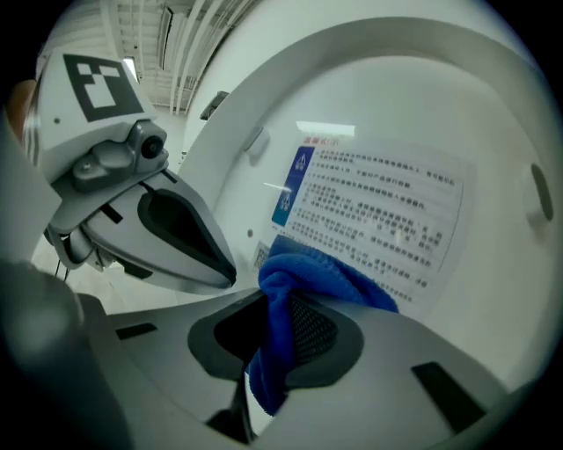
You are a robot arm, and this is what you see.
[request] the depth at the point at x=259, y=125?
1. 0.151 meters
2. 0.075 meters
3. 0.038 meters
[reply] 1
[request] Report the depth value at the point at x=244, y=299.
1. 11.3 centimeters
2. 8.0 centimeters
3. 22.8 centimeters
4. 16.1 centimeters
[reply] 2
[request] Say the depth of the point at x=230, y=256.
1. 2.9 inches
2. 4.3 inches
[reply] 2
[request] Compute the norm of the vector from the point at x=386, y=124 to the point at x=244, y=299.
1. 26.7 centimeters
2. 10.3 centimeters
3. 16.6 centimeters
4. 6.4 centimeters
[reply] 3
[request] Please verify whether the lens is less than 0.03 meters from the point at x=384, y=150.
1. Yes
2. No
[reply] 2
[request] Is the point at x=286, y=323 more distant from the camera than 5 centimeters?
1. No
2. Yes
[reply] 2
